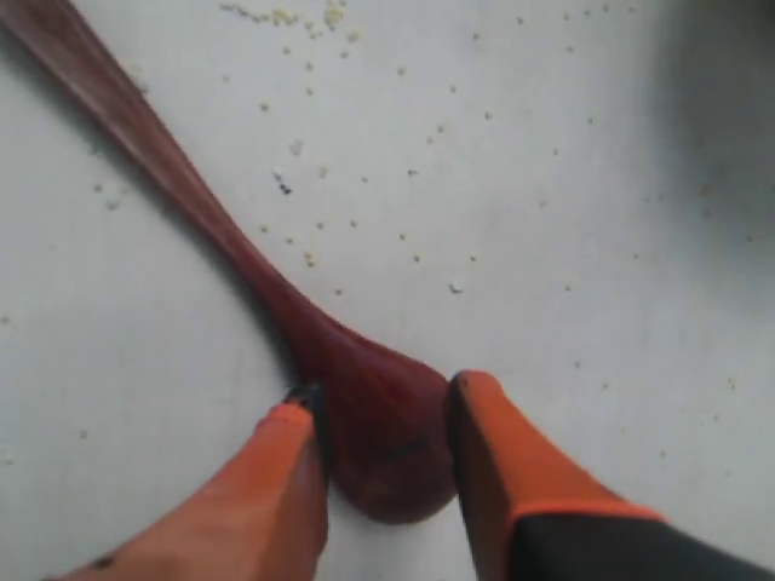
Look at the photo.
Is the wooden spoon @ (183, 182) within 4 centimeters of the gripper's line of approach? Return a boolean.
False
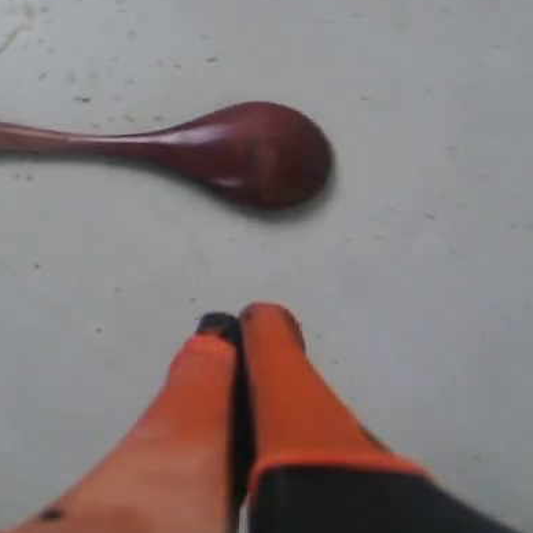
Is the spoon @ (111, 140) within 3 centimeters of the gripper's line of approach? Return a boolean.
False
